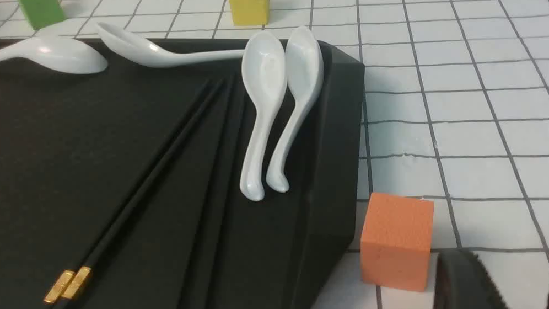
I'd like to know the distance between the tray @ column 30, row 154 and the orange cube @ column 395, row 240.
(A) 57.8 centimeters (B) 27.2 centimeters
B
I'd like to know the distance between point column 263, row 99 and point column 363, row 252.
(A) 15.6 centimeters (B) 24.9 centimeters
A
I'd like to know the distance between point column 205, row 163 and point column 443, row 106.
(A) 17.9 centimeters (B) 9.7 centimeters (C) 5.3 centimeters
A
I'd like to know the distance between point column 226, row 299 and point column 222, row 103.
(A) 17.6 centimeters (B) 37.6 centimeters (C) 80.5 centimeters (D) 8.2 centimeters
A
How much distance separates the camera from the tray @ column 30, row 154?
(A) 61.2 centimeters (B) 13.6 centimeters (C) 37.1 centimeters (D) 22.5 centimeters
C
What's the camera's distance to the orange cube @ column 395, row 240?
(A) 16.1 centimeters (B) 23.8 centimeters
B
